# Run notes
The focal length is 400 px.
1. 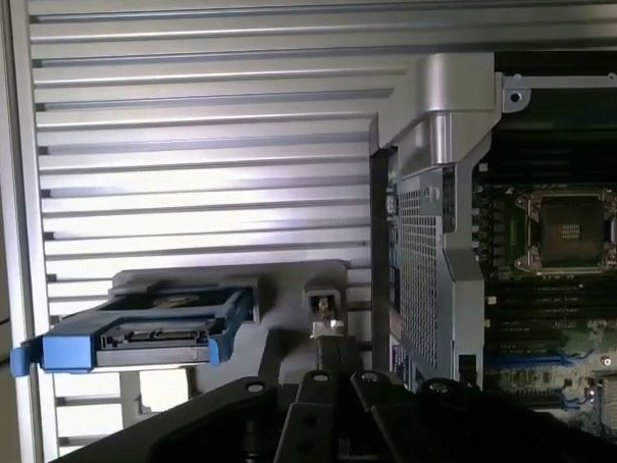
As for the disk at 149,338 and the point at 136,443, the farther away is the disk at 149,338.
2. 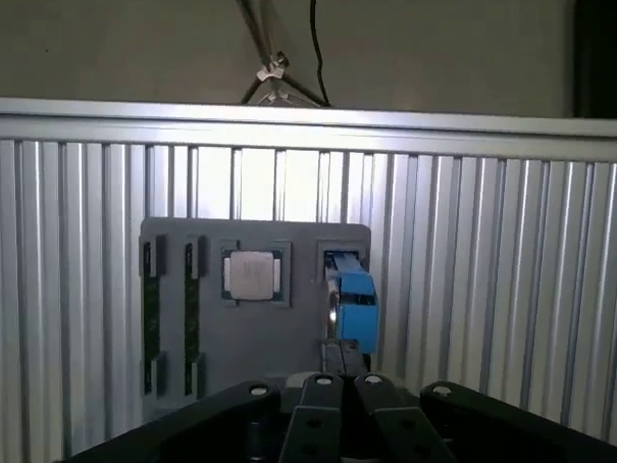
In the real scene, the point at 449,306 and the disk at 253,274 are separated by 18 centimetres, point to point.
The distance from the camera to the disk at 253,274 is 35 centimetres.
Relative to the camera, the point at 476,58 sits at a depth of 111 centimetres.
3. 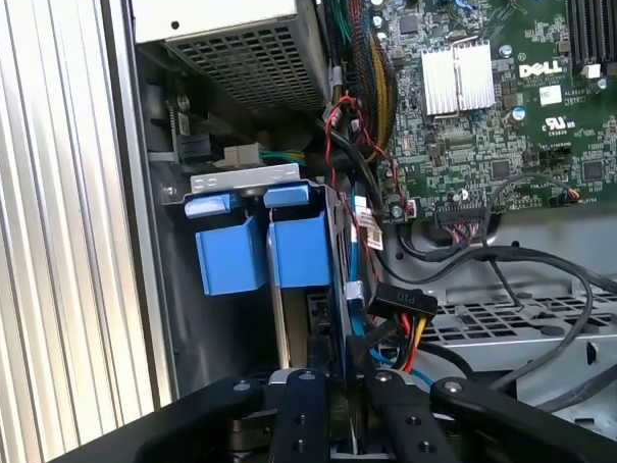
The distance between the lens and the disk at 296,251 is 16 centimetres.
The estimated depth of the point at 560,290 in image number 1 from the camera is 36 centimetres.
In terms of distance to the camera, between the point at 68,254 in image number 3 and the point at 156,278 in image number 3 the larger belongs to the point at 68,254 in image number 3.
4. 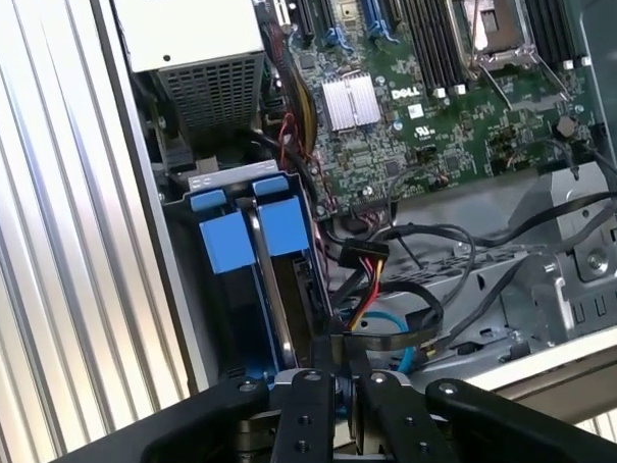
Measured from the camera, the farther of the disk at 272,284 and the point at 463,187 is the point at 463,187.
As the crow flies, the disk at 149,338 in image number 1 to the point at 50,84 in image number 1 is 29 centimetres.
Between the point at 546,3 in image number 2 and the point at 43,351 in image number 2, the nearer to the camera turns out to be the point at 43,351 in image number 2.
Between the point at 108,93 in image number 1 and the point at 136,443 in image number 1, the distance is 37 centimetres.
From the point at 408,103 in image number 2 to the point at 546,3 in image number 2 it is 46 centimetres.
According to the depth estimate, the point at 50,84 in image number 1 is 37 centimetres from the camera.
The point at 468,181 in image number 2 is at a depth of 36 centimetres.
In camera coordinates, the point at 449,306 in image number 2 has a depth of 37 centimetres.
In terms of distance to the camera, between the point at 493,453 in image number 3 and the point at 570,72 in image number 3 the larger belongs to the point at 570,72 in image number 3.
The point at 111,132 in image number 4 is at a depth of 34 centimetres.
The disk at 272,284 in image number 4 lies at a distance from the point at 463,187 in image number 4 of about 25 centimetres.
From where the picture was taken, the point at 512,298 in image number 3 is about 27 centimetres away.
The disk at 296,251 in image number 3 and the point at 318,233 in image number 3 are 1 centimetre apart.
